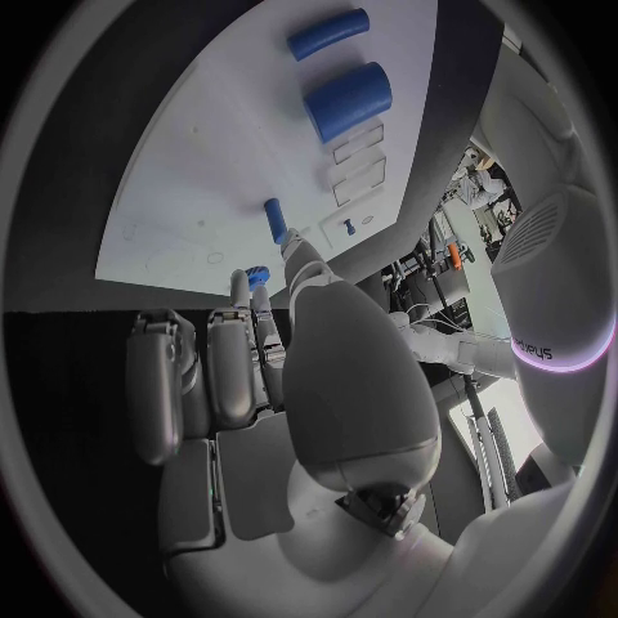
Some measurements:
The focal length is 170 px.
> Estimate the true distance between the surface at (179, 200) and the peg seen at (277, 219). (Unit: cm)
9.1 cm
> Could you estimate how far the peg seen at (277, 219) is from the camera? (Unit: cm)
15.7 cm
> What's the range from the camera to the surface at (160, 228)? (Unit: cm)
11.7 cm
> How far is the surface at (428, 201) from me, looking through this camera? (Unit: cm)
32.4 cm
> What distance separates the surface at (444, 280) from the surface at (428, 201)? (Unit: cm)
138.5 cm
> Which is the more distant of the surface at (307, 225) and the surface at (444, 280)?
The surface at (444, 280)
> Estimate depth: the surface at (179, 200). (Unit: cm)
11.1 cm
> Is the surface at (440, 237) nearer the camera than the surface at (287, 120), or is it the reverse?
The surface at (287, 120)
